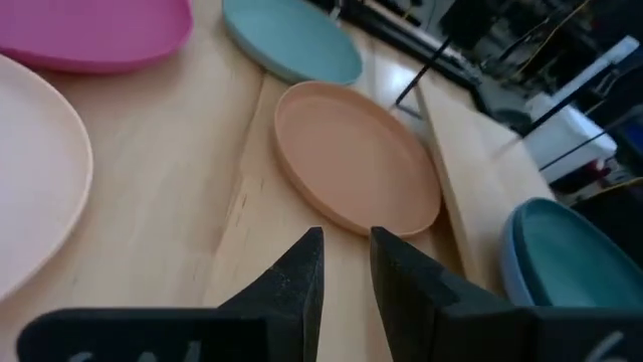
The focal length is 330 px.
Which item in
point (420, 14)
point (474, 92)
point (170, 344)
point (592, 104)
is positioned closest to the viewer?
point (170, 344)

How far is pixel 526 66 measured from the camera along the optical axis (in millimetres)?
3553

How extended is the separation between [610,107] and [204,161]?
4600mm

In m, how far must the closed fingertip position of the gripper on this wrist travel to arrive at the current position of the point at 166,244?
0.131

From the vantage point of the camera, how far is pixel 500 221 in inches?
11.95

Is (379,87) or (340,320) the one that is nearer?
(340,320)

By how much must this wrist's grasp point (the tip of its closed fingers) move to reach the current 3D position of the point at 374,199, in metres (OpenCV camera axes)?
(0.040, -0.003, 0.198)

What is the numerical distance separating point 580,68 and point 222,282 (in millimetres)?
4472

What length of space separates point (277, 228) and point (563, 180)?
2.973 metres

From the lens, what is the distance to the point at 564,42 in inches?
131.07

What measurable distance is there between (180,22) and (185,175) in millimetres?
157

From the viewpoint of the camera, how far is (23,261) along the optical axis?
0.153 m

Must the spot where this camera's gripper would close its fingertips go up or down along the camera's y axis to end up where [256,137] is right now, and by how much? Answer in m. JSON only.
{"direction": "up", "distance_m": 0.058}

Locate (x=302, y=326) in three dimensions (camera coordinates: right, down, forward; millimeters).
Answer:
(-3, 28, 64)

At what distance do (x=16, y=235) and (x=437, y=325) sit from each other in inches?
7.70

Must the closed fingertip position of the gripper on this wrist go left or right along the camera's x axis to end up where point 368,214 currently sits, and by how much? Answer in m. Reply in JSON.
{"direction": "right", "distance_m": 0.032}

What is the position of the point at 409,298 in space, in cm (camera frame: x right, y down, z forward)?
(2.1, 2.7, 7.5)

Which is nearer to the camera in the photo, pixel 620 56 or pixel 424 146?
pixel 424 146

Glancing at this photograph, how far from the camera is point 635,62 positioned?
333.5 cm

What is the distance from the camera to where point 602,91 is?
3584 millimetres

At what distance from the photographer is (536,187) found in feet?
1.306

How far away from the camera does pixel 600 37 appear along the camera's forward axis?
322.1cm

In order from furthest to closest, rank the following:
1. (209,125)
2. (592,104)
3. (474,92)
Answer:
(592,104)
(474,92)
(209,125)

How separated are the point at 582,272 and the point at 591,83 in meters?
4.292

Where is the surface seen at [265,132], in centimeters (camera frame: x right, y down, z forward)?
(-4.8, -4.5, 28.9)

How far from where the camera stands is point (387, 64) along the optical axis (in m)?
0.518
